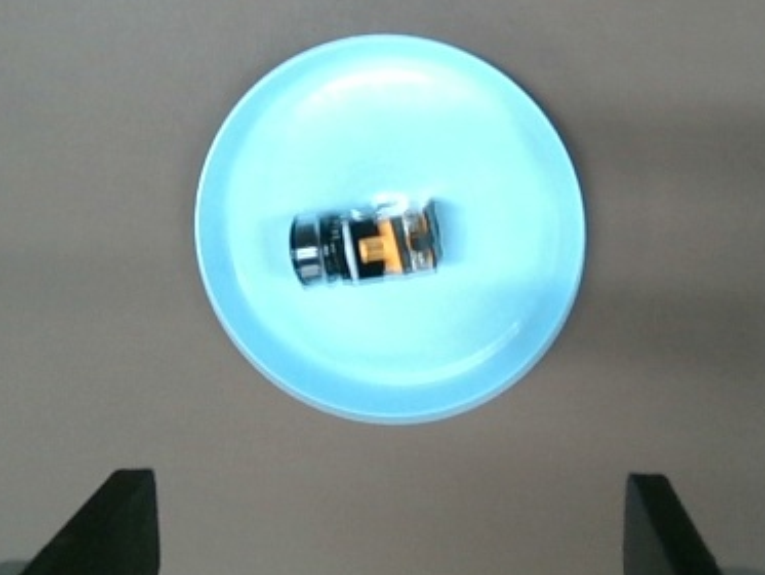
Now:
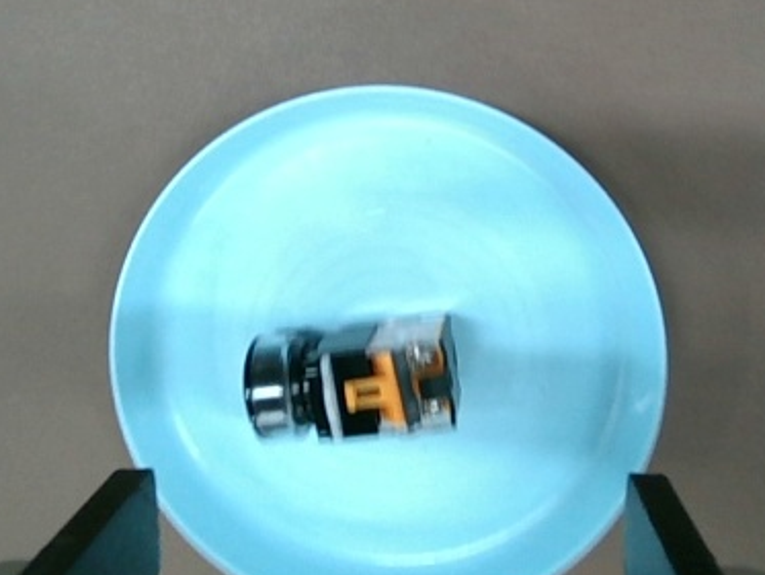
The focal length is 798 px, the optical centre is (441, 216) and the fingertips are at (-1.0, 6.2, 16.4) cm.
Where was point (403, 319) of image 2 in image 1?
[399, 200]
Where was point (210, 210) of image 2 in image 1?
[261, 129]
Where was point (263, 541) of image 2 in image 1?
[307, 364]
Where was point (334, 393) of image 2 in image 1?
[352, 248]
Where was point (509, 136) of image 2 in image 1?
[473, 71]
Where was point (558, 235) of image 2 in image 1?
[512, 144]
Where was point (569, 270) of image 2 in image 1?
[519, 169]
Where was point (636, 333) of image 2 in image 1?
[566, 216]
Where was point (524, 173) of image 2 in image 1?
[485, 98]
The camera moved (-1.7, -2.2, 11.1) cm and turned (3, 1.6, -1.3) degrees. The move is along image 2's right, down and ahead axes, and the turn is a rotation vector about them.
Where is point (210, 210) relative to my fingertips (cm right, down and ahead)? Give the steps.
Same point in image 1: (261, 129)
Lens distortion: small
With the camera's turn undone = (261, 129) rotated by (-3, -1.6, 1.3) degrees = (240, 166)
Shift in y = 166 - 210 = -44 px
Pixels from centre = 166 - 216 = -50 px
Depth = (focal length * move down - pixels from centre * move ahead) / shift = (798 * (-2.2) - (-50) * 11.1) / (-44) = (-1755.6 - (-555)) / (-44) = -1200.6 / (-44) = 27.3 cm
Right of the camera = (x - centre x) * depth / focal length = (210 - 441) * 27.3 / 798 = -7.9 cm
Down from the camera = (y - centre y) * depth / focal length = (210 - 216) * 27.3 / 798 = -0.2 cm
From the fingertips = (right, down, depth) - fingertips = (-7.9, -0.2, 27.3) - (-1.0, 6.2, 16.4) = (-6.9, -6.4, 10.9) cm
Would the fingertips close on that exact spot? no
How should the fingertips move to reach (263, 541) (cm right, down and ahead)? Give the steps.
Same point in image 1: (307, 364)
Lens distortion: small
With the camera's turn undone = (307, 364) rotated by (-3, -1.6, 1.3) degrees = (278, 405)
Shift in y = 405 - 541 = -136 px
Pixels from centre = 405 - 216 = 189 px
Depth = (focal length * move down - pixels from centre * move ahead) / shift = (798 * (-2.2) - 189 * 11.1) / (-136) = (-1755.6 - 2097.9) / (-136) = -3853.5 / (-136) = 28.3 cm
Right of the camera = (x - centre x) * depth / focal length = (263 - 441) * 28.3 / 798 = -6.3 cm
Down from the camera = (y - centre y) * depth / focal length = (541 - 216) * 28.3 / 798 = 11.5 cm
From the fingertips = (right, down, depth) - fingertips = (-6.3, 11.5, 28.3) - (-1.0, 6.2, 16.4) = (-5.3, 5.3, 11.9) cm
Would the fingertips close on that exact spot? no
